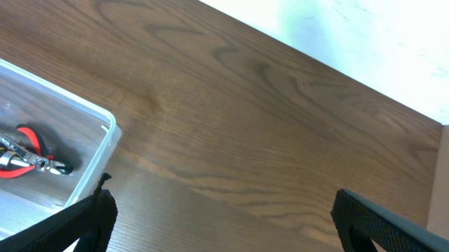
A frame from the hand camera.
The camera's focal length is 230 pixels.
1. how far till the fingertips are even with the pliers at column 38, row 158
21.7 centimetres
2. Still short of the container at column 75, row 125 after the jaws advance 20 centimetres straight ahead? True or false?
true
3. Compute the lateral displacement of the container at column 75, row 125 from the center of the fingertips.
left by 25.2 centimetres
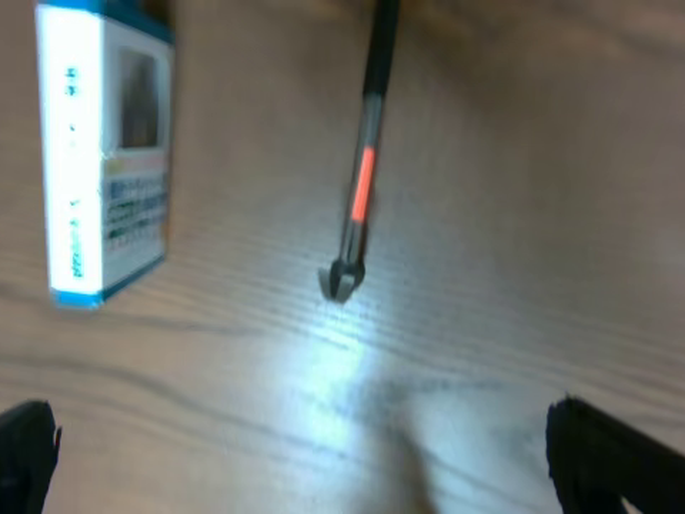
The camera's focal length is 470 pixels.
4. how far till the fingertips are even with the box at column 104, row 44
13.3 centimetres
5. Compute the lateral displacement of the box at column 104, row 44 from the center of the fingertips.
left by 8.4 centimetres
